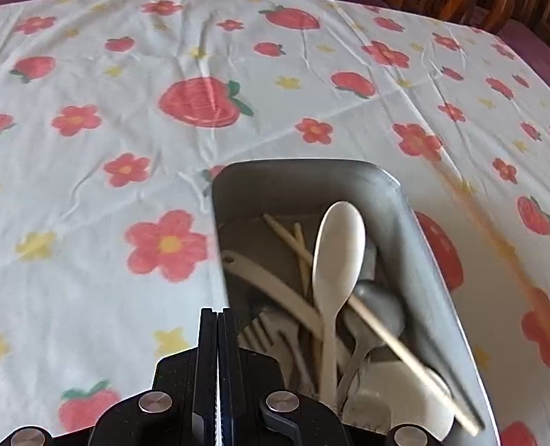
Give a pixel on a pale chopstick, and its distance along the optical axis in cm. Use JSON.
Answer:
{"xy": [431, 384], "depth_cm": 18.8}

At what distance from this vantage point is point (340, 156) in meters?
0.339

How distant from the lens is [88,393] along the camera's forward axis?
18.6 cm

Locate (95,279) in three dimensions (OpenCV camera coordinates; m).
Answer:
(-0.108, 0.035, 0.228)

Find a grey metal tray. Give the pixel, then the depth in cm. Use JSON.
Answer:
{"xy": [403, 244], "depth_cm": 24.7}

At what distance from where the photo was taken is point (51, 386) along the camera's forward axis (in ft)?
0.599

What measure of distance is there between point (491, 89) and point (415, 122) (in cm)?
21.7

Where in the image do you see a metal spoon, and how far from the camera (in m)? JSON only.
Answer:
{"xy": [377, 309], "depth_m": 0.240}

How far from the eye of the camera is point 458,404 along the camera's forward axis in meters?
0.180

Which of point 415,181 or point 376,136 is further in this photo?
point 376,136

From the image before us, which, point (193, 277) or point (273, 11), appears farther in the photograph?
point (273, 11)

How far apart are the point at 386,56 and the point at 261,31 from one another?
0.540 feet

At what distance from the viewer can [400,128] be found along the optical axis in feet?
1.264

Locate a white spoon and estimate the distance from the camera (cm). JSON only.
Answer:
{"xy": [334, 259], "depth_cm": 22.5}

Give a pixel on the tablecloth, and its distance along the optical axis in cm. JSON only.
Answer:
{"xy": [18, 166], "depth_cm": 27.0}

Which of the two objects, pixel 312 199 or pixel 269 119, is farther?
pixel 269 119

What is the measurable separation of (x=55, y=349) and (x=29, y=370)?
20 millimetres

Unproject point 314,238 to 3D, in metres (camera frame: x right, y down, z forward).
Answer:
(0.027, 0.010, 0.275)

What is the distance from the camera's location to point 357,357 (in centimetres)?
21.1

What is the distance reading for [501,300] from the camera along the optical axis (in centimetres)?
27.8

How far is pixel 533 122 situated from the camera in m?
0.479

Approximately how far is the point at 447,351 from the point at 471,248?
130mm
